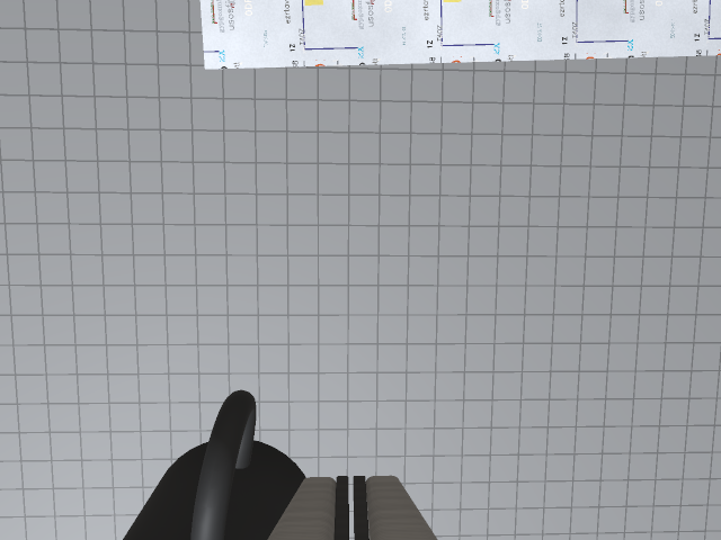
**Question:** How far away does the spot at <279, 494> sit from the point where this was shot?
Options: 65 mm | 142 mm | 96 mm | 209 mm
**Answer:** 209 mm

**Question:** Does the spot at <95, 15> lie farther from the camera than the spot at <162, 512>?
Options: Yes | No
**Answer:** Yes

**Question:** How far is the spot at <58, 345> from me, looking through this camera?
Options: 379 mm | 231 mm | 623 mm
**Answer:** 231 mm

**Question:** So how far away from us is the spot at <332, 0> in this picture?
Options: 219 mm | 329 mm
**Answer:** 219 mm

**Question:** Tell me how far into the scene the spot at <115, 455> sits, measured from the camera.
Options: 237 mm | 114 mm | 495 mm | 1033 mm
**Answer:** 237 mm

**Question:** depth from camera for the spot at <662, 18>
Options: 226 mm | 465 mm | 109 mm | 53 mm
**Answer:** 226 mm

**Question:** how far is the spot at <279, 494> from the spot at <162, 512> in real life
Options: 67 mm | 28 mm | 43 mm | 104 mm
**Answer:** 43 mm

